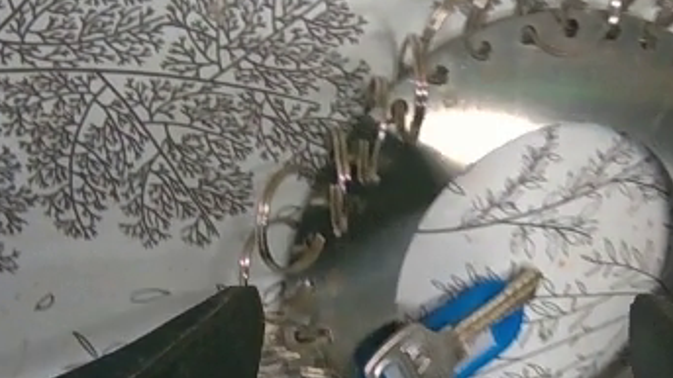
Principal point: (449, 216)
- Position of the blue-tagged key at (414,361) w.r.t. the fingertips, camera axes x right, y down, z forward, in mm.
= -7, 17, 39
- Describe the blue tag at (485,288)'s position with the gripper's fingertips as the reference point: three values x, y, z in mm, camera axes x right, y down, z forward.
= 11, 0, 48
